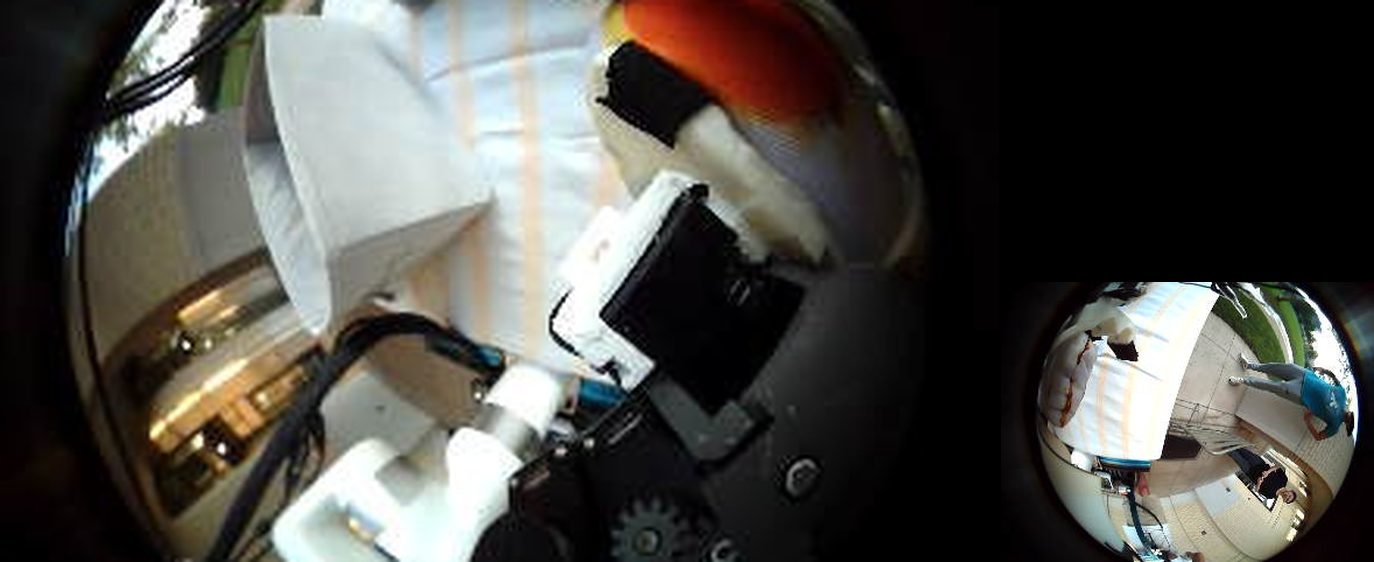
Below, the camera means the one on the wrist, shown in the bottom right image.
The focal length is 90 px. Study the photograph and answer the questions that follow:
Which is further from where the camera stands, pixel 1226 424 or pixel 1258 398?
pixel 1226 424

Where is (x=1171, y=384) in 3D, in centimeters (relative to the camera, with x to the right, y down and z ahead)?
(-5.1, -5.6, 17.7)

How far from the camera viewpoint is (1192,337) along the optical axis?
15.5 centimetres

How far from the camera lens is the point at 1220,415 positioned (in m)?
1.370

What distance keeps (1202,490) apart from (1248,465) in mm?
2379

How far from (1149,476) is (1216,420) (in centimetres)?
150.9

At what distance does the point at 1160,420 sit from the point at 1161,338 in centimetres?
17.4

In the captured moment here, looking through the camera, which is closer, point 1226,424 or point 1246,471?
point 1246,471

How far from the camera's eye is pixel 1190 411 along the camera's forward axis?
108.5 centimetres

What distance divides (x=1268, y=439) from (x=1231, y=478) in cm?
312.2

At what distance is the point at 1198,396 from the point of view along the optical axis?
1.061 metres

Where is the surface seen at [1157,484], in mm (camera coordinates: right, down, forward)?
(-793, 1524, 1368)

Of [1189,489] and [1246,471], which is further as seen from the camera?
[1189,489]

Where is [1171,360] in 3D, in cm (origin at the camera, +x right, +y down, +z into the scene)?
(-4.9, -10.0, 15.8)

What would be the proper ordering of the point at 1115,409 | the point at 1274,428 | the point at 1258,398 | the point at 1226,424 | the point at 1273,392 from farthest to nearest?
the point at 1226,424 → the point at 1258,398 → the point at 1274,428 → the point at 1273,392 → the point at 1115,409

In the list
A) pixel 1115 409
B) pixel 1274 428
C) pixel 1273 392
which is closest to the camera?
pixel 1115 409

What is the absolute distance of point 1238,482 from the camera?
2.763m

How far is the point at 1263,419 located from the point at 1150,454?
4.742 ft

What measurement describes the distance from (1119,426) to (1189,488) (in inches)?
114.99

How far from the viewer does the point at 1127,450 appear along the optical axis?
0.179 metres

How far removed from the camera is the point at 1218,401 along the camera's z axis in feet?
4.053

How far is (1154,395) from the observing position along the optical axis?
0.169 meters

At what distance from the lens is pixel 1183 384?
3.001 ft
